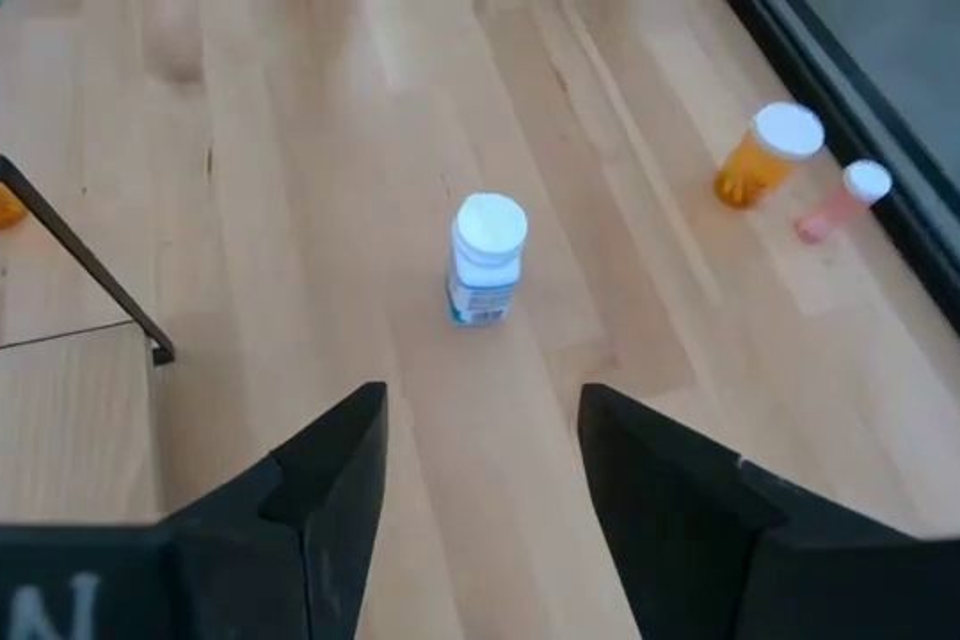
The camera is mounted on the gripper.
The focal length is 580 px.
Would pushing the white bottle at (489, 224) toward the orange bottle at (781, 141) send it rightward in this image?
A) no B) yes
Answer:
B)
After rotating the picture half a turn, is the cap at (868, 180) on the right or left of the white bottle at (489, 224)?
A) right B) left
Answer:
B)
